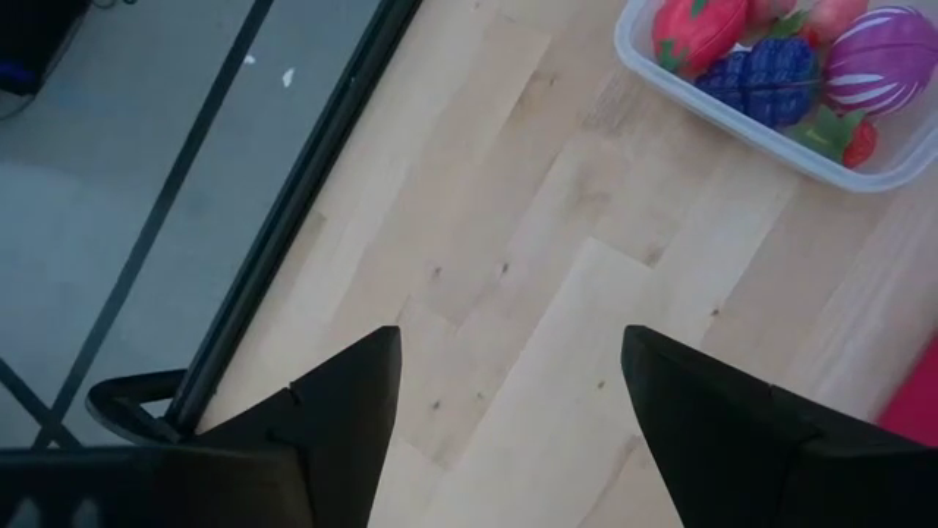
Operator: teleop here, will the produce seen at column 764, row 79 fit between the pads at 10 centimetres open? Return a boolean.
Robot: true
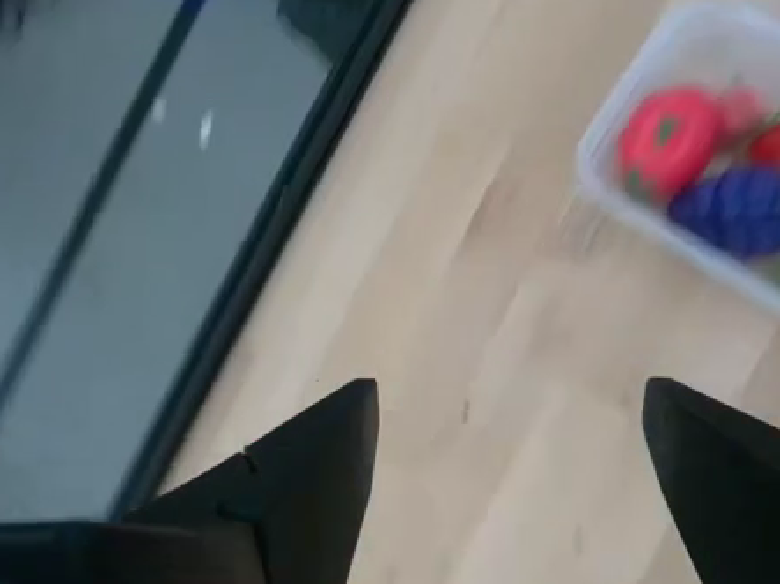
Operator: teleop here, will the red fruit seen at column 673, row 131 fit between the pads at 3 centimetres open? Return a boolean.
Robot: false
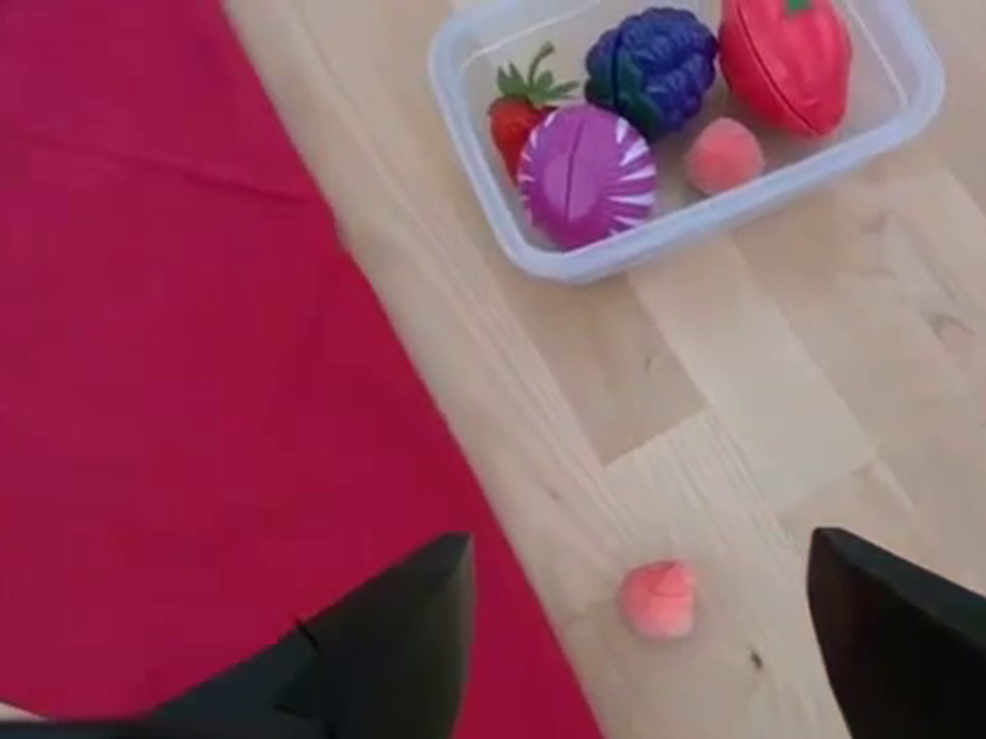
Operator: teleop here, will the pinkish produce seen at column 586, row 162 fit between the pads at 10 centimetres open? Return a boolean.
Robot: true
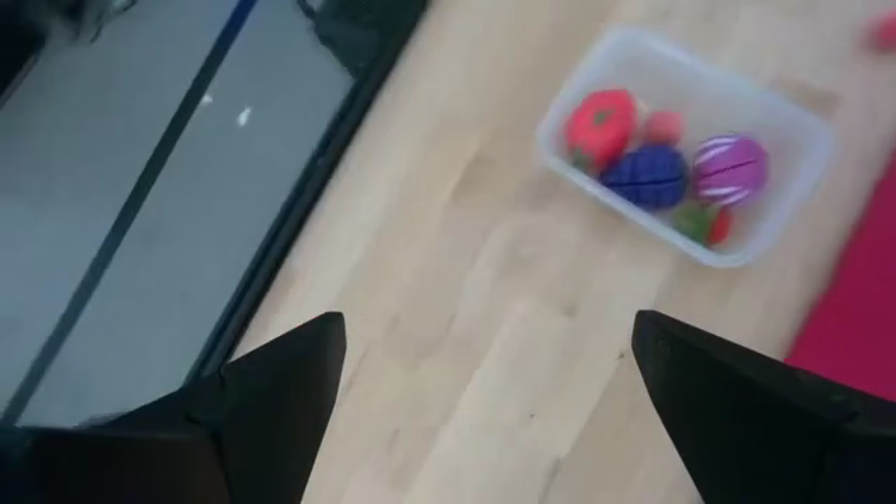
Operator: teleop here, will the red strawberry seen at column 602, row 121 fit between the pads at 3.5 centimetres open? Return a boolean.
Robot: false
